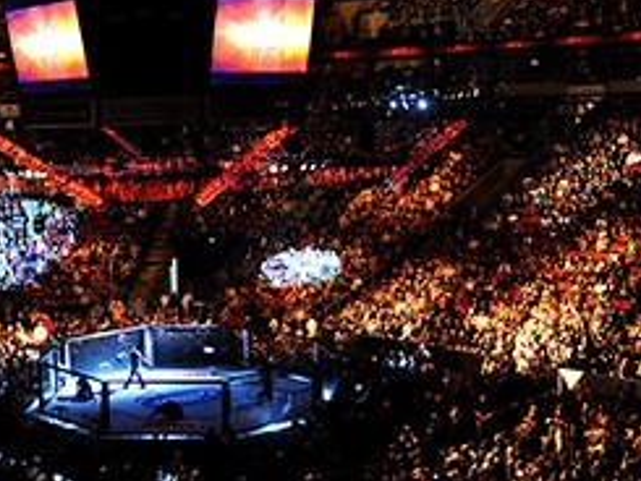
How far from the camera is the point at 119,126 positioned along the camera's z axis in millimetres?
19530

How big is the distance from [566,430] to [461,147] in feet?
58.9

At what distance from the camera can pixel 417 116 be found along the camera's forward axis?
3229cm

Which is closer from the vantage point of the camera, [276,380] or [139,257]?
[276,380]

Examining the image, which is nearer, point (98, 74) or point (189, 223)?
point (98, 74)

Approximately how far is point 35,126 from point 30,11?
197cm

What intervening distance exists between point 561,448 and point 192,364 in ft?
36.5

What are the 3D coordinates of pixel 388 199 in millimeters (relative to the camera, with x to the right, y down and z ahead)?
(1773, -1079, 33831)

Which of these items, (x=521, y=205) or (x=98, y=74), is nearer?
(x=98, y=74)

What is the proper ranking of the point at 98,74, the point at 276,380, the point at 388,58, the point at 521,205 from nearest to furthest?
the point at 98,74, the point at 276,380, the point at 521,205, the point at 388,58

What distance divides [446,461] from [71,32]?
8.36 metres

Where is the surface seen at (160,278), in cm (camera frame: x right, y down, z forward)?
(-440, 105, 3460)

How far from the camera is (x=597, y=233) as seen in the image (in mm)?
27915

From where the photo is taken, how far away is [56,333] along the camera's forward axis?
27707mm

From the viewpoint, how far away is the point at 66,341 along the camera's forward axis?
2584 cm

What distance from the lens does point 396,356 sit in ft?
83.5

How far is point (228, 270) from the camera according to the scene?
34280 millimetres

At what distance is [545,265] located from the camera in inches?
1080

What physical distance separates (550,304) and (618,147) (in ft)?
24.3

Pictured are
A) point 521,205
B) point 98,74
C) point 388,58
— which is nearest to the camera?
point 98,74

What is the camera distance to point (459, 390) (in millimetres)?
20432

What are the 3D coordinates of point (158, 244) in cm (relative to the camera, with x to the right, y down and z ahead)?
(-462, 12, 3571)

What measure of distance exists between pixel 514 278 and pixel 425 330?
2.41m
